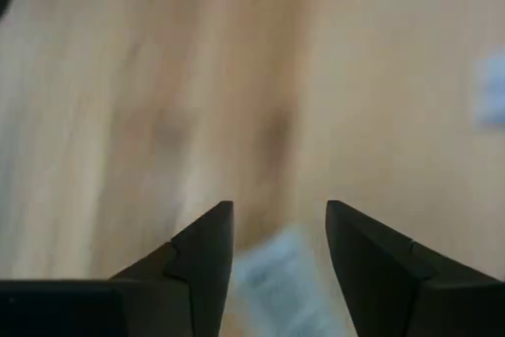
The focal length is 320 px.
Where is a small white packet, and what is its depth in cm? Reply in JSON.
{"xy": [277, 285], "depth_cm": 12.9}
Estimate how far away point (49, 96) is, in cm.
14.8
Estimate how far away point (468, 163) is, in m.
0.13
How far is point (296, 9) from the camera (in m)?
0.15
